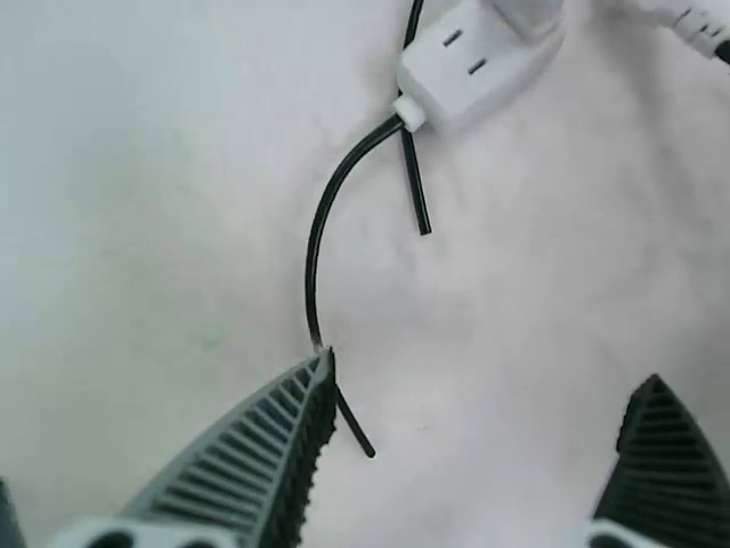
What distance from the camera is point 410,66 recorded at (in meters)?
0.162

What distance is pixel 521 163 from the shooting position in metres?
0.172

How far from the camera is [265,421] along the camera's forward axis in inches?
3.82

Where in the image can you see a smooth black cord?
[314, 263]

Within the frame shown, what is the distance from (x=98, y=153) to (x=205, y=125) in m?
0.048

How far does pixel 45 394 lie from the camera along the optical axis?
0.210m

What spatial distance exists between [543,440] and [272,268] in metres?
0.110

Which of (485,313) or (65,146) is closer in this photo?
(485,313)

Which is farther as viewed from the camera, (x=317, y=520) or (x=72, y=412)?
(x=72, y=412)

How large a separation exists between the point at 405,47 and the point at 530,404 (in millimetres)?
127

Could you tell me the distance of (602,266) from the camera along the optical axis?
0.166 m

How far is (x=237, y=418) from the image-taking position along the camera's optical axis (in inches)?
3.78

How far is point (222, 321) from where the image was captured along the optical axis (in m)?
0.194

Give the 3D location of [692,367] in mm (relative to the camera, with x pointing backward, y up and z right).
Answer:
(-160, -28, 102)

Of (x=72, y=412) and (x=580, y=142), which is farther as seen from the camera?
(x=72, y=412)

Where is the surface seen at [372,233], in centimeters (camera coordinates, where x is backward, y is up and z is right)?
(-18.3, 1.5, 0.3)

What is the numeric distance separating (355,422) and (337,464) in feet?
0.056

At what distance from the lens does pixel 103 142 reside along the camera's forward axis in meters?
0.207
